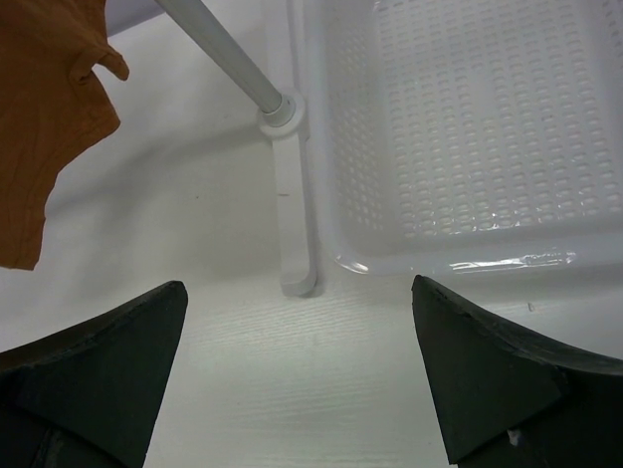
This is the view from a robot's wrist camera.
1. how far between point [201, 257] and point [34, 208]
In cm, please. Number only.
16
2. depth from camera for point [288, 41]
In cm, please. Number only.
45
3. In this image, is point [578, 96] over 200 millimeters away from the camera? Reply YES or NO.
YES.
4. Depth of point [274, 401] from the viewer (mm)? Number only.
366
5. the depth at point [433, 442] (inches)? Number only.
12
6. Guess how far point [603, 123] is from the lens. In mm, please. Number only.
331
